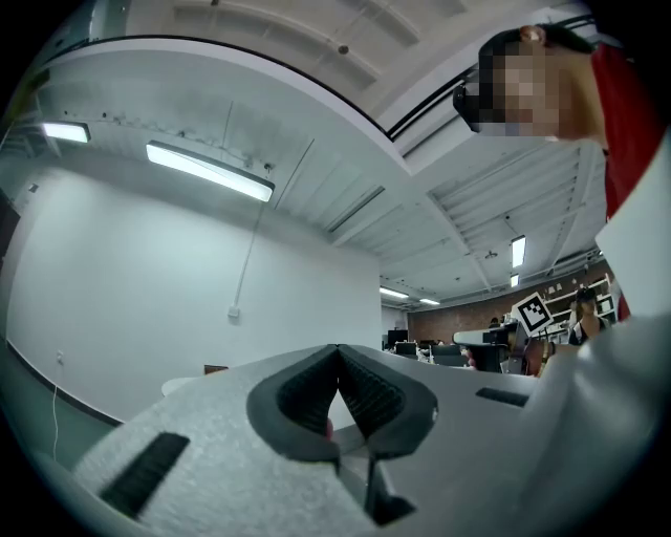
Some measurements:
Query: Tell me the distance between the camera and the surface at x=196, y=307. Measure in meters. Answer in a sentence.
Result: It's about 1.07 m away.
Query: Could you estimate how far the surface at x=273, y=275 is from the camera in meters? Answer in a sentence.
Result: It's 1.59 m away.
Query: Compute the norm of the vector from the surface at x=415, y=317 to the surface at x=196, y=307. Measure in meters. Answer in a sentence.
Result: I'd say 6.86 m.
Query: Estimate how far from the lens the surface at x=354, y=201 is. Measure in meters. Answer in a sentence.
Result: I'd estimate 1.72 m.
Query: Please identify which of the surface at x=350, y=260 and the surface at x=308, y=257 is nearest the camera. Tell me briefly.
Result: The surface at x=308, y=257, by the look of it.
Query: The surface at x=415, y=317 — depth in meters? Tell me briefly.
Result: Depth: 5.94 m.
